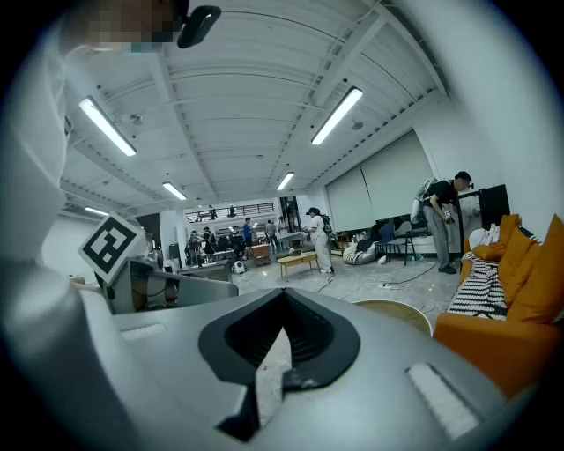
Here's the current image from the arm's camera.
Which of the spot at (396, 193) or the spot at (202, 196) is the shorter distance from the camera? The spot at (396, 193).
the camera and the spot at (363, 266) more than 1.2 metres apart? Yes.
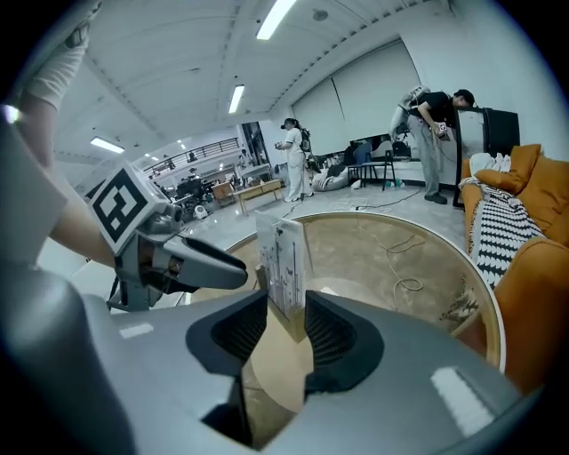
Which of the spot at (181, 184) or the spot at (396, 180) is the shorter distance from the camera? The spot at (396, 180).
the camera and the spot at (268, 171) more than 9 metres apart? No.
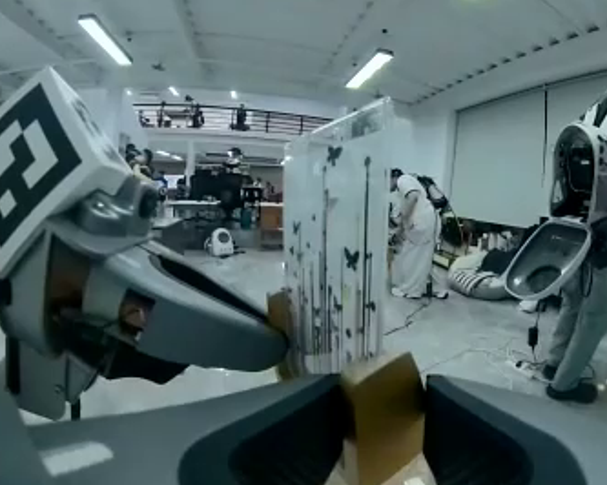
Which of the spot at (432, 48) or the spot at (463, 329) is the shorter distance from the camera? The spot at (463, 329).
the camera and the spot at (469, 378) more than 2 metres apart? No.
